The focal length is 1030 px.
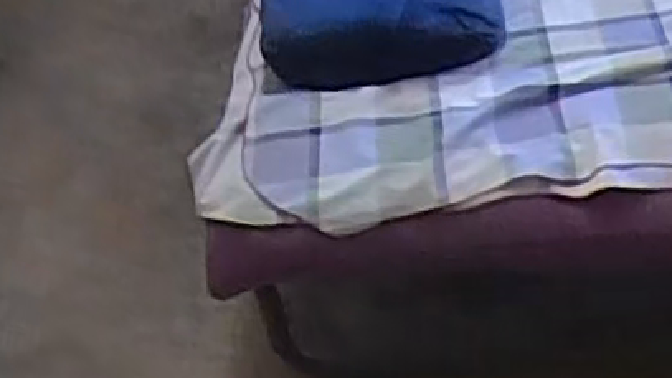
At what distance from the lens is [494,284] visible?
1.247 m

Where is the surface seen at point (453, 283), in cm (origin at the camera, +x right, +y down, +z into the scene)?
(14.1, 11.3, 124.5)

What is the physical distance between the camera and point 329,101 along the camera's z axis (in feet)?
4.304

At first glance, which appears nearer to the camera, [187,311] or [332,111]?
[332,111]

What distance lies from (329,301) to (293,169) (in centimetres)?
37.9

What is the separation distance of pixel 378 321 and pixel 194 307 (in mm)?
279

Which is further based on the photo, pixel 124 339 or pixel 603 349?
pixel 124 339

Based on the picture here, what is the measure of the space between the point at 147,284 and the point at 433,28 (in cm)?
63.4

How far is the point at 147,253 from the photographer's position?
169.8 centimetres

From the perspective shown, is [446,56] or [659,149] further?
[446,56]

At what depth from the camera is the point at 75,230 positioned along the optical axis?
1723 mm

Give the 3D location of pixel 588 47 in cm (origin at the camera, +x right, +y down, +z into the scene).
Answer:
(32.9, -18.5, 132.1)

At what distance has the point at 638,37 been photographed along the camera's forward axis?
51.65 inches

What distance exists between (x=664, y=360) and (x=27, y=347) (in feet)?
3.086

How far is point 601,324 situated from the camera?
1365mm

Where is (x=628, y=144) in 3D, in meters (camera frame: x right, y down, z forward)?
(0.341, -0.052, 1.185)

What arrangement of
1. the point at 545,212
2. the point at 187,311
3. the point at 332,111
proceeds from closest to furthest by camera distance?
the point at 545,212 → the point at 332,111 → the point at 187,311

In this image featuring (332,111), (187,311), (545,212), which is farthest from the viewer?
(187,311)

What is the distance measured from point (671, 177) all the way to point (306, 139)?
0.435m

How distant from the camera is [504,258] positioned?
46.34 inches

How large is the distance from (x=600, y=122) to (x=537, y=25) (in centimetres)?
22.8

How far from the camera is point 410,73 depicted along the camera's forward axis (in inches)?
52.11

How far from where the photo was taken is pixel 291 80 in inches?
52.44
